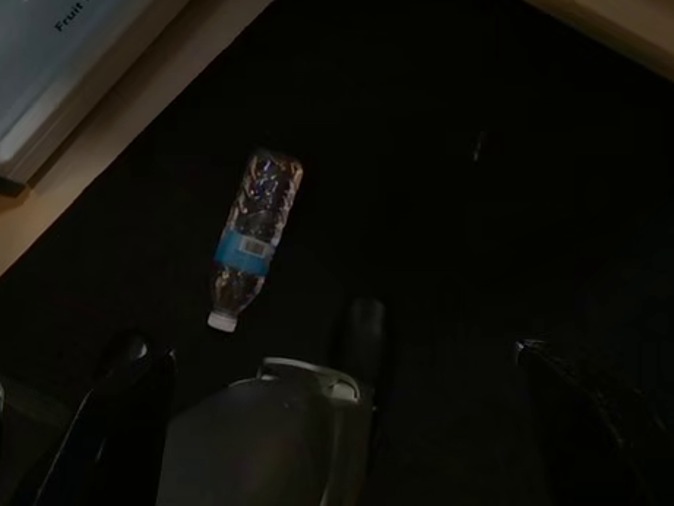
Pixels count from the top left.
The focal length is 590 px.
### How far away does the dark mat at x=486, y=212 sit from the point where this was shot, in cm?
Approximately 64.4 centimetres.

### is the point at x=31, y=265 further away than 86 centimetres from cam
No.

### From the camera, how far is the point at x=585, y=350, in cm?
Approximately 63.2 centimetres.

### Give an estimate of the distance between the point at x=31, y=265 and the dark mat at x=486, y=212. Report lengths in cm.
Approximately 53.2 centimetres.

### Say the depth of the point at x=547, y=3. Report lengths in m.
Approximately 0.576 metres.

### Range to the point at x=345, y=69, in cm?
Approximately 66.2 centimetres.

